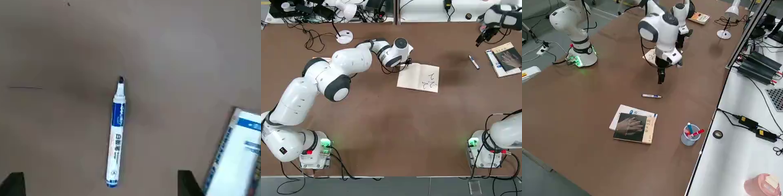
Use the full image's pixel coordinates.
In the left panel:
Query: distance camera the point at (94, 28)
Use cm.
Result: 29.5 cm.
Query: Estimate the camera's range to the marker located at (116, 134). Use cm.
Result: 31.2 cm.
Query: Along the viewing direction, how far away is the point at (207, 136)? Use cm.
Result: 32.5 cm.
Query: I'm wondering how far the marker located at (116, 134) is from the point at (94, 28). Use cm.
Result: 12.8 cm.
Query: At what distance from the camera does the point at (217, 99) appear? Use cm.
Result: 31.5 cm.
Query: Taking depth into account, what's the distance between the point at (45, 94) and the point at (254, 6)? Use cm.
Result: 26.4 cm.
